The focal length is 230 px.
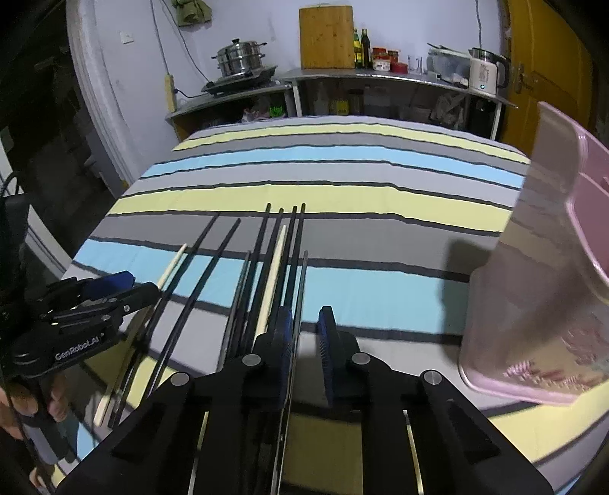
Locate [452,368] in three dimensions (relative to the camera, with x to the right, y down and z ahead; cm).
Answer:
(9.2, 6.9, 10.9)

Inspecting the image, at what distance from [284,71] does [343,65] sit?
1.224 ft

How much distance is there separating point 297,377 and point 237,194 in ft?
0.671

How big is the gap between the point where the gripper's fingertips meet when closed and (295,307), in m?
0.026

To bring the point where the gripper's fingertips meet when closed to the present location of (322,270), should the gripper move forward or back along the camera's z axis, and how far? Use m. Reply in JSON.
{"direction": "forward", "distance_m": 0.041}

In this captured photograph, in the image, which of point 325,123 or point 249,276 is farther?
point 325,123

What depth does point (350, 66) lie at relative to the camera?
3.202 feet

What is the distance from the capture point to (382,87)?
40.04 inches

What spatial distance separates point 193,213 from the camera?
0.804 feet

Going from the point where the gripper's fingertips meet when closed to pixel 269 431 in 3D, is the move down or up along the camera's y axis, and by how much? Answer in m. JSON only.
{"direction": "down", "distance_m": 0.061}

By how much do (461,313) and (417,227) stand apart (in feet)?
0.277

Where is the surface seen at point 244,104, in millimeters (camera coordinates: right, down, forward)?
(-323, -833, 1076)

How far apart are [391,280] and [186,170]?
0.342m

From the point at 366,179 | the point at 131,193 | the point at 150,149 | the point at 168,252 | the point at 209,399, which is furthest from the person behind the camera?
the point at 150,149

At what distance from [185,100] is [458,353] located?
161.2cm

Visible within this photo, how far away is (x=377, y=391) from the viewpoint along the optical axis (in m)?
0.061

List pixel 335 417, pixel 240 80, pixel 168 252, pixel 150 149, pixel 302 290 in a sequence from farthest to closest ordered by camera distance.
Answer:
pixel 150 149
pixel 240 80
pixel 168 252
pixel 302 290
pixel 335 417

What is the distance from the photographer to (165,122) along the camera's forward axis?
0.992m

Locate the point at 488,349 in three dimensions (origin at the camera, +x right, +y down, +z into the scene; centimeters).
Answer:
(9.9, 5.1, 8.8)

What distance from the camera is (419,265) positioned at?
16.0 centimetres

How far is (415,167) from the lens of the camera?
0.814 ft

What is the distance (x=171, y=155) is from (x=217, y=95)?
86.3 cm

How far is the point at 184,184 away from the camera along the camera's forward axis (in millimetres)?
297

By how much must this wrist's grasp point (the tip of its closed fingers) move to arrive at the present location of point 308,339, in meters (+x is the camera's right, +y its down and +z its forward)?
(0.002, 0.016, 0.009)

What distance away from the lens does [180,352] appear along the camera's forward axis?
0.141 metres

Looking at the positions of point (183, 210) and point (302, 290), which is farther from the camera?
point (183, 210)
